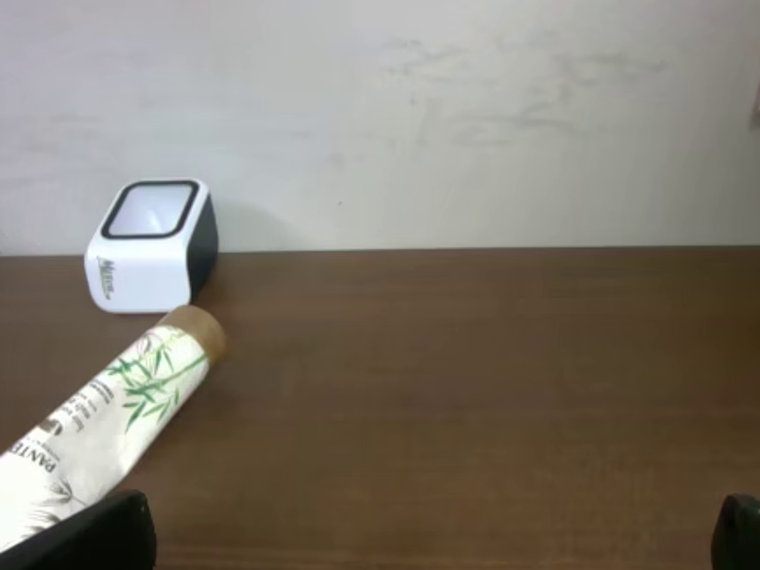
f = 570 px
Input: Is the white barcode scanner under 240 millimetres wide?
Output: Yep
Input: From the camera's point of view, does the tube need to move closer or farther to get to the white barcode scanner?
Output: Farther
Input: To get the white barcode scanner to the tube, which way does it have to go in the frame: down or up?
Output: Down
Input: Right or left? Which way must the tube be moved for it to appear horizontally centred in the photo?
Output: Right
